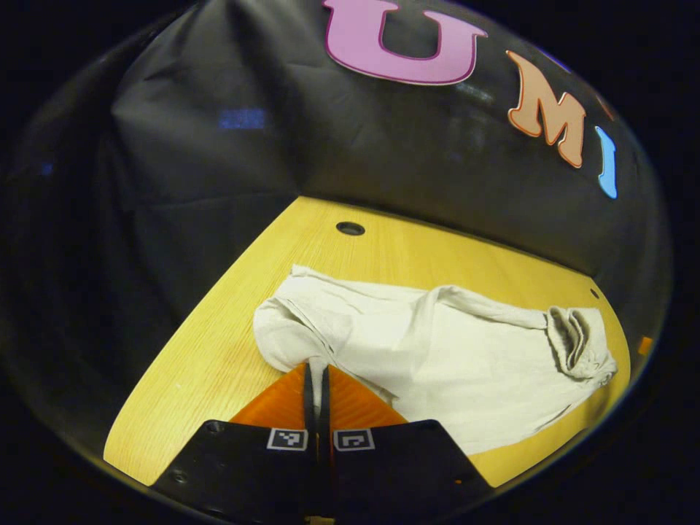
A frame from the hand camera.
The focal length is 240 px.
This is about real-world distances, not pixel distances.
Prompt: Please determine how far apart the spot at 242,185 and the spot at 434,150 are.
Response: 41.0 cm

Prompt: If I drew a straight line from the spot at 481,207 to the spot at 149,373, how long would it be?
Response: 65.2 cm

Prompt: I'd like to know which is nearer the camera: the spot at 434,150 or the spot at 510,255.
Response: the spot at 434,150

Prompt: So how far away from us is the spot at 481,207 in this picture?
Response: 47.6 cm

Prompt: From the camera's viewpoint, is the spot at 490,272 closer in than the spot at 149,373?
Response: no

